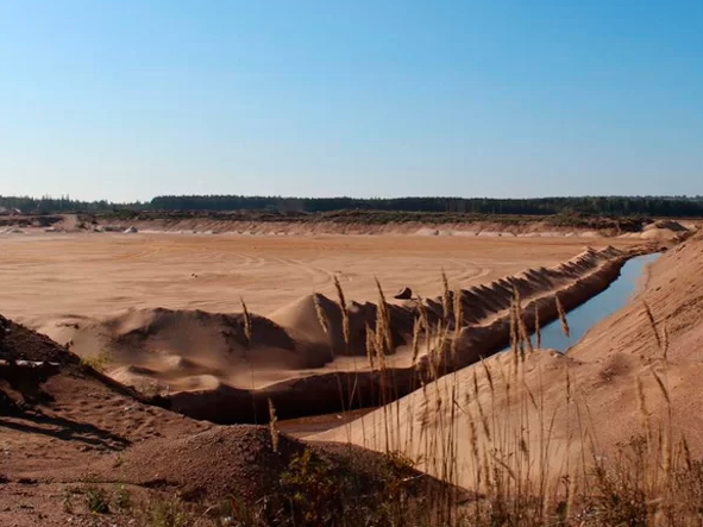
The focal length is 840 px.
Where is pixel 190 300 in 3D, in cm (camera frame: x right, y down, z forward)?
(-575, 132, 3000)

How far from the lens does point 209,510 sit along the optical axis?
573cm

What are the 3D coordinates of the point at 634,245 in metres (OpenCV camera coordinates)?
(22.04, -1.39, 66.19)

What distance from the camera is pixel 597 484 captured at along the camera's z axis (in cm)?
469

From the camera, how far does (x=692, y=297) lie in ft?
61.1

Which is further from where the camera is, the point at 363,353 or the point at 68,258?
the point at 68,258

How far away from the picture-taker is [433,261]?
163 feet

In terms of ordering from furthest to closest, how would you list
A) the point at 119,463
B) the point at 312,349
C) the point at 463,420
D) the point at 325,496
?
the point at 312,349 → the point at 463,420 → the point at 119,463 → the point at 325,496

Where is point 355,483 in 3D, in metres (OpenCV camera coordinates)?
(0.02, 1.54, 5.92)

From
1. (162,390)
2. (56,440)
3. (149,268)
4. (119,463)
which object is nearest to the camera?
(119,463)

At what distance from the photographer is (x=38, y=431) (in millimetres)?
9686

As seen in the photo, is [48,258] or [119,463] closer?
[119,463]

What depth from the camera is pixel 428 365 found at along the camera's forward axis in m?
4.82

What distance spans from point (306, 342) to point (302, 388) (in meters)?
2.45

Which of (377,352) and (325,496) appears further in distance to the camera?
(325,496)

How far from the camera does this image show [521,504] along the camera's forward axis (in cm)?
423

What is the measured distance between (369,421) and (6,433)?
5.99m

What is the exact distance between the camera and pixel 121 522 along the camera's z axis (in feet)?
17.7

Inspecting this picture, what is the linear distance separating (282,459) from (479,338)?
1752 cm

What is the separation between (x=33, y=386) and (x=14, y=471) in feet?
14.6

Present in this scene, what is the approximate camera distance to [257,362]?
19.1 m

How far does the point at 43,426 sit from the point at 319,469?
5.81 m

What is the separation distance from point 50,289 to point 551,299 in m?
19.6
